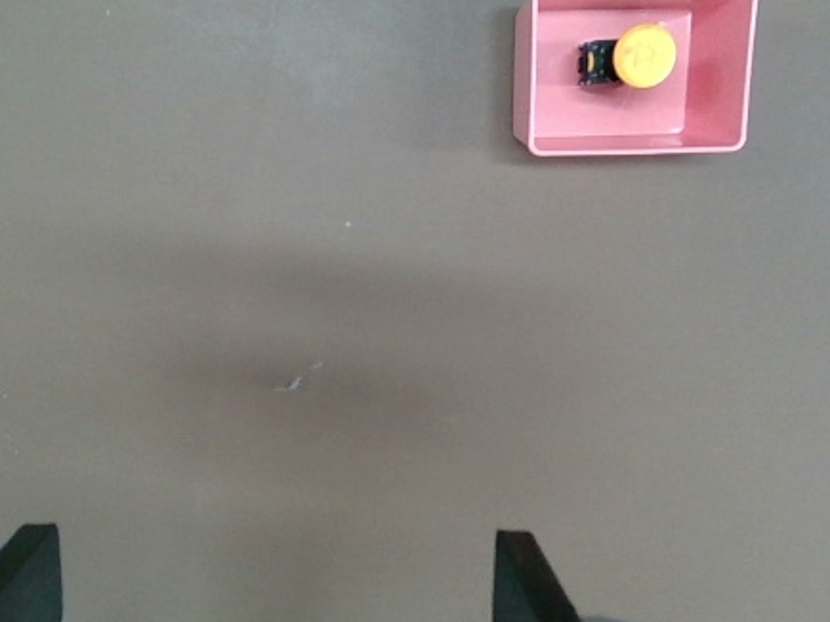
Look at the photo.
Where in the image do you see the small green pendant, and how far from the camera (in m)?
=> This photo doesn't show any small green pendant.
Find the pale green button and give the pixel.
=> This photo doesn't show any pale green button.
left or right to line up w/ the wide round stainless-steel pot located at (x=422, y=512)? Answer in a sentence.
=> I don't see the wide round stainless-steel pot anywhere in the frame.
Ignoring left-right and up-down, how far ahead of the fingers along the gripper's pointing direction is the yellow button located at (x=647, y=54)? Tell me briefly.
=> 0.309 m along the approach axis.
